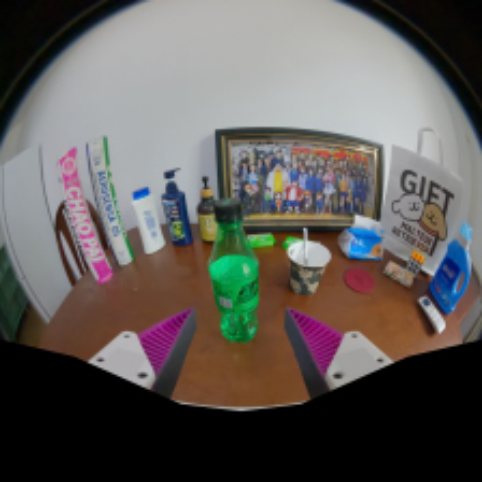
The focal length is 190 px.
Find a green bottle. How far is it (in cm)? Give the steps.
Pixel: (233, 265)
Edges: (209, 270), (257, 270)
Size in pixels = 257 − 209 = 48 px
Physical size ≈ 5.7 cm
Distance = focal length × physical size ÷ size in pixels = 190 × 5.7 ÷ 48 = 22.6 cm
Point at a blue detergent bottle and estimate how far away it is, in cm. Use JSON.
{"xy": [173, 199], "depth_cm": 51.7}
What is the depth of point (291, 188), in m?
0.59
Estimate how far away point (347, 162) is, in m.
0.55
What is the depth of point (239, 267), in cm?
21.7
